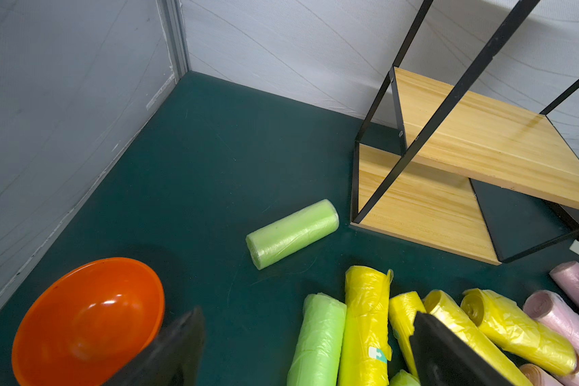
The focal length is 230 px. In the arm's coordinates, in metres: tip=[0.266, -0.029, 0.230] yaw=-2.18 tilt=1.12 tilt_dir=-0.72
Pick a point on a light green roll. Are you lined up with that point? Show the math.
Light green roll: at (311, 224)
Where the gripper would land if lowered vertically: (267, 361)
Error right in the picture ≈ 0.043 m
Error up in the picture ≈ 0.155 m
Picture right, in the arm's axes = (cos(yaw), sin(yaw)) = (cos(-2.18), sin(-2.18)) = (-0.572, -0.820)
Picture up, in the arm's axes = (-sin(yaw), cos(yaw)) = (0.820, -0.572)
Move = error right × picture right + error up × picture up = 0.043 × (-0.572, -0.820) + 0.155 × (0.820, -0.572) = (0.103, -0.124) m
Goal = tip + move = (0.266, -0.029) + (0.103, -0.124) = (0.369, -0.153) m
Length of the move = √(0.103² + (-0.124)²) = 0.161 m
Lined up (within 0.02 m)? 0.161 ≥ 0.02, so no
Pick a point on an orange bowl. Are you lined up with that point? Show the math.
Orange bowl: at (94, 320)
Where the gripper would land if lowered vertically: (267, 361)
Error right in the picture ≈ -0.185 m
Error up in the picture ≈ 0.031 m
Picture right, in the arm's axes = (cos(yaw), sin(yaw)) = (cos(-2.18), sin(-2.18)) = (-0.572, -0.820)
Picture up, in the arm's axes = (-sin(yaw), cos(yaw)) = (0.820, -0.572)
Move = error right × picture right + error up × picture up = -0.185 × (-0.572, -0.820) + 0.031 × (0.820, -0.572) = (0.131, 0.134) m
Goal = tip + move = (0.266, -0.029) + (0.131, 0.134) = (0.397, 0.105) m
Length of the move = √(0.131² + 0.134²) = 0.187 m
Lined up (within 0.02 m)? 0.187 ≥ 0.02, so no
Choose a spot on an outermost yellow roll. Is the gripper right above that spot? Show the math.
Outermost yellow roll: at (521, 335)
Where the gripper would land if lowered vertically: (267, 361)
Error right in the picture ≈ 0.332 m
Error up in the picture ≈ 0.028 m
Picture right, in the arm's axes = (cos(yaw), sin(yaw)) = (cos(-2.18), sin(-2.18)) = (-0.572, -0.820)
Picture up, in the arm's axes = (-sin(yaw), cos(yaw)) = (0.820, -0.572)
Move = error right × picture right + error up × picture up = 0.332 × (-0.572, -0.820) + 0.028 × (0.820, -0.572) = (-0.167, -0.288) m
Goal = tip + move = (0.266, -0.029) + (-0.167, -0.288) = (0.099, -0.317) m
Length of the move = √((-0.167)² + (-0.288)²) = 0.333 m
Lined up (within 0.02 m)? 0.333 ≥ 0.02, so no
